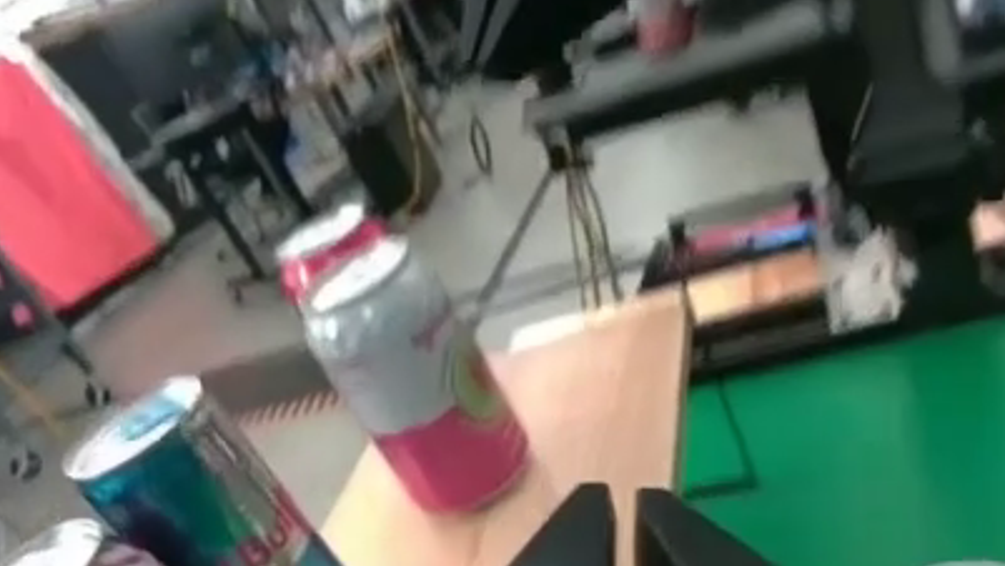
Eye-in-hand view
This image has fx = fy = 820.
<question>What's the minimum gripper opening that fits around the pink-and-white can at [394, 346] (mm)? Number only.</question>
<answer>62</answer>
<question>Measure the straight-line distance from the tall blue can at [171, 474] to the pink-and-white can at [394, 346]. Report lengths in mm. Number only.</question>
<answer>104</answer>
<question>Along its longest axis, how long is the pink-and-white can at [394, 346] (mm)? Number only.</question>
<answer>126</answer>
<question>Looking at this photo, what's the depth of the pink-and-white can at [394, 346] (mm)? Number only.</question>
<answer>336</answer>
